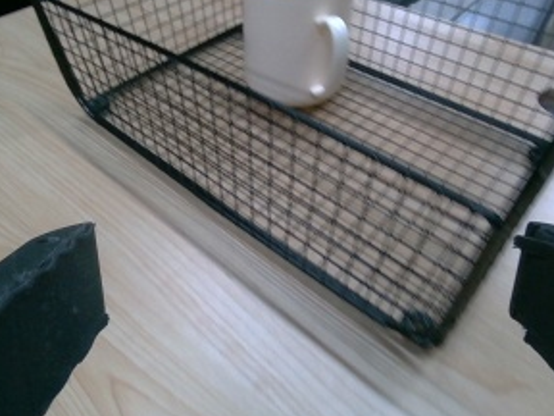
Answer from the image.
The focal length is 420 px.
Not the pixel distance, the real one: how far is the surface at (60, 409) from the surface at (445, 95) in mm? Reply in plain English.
They're about 353mm apart.
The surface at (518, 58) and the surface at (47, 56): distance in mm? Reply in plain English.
My estimate is 460mm.
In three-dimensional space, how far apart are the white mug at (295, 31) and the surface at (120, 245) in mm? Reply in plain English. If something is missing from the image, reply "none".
182mm or so.
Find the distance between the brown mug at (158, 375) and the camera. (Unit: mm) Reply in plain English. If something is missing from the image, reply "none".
none
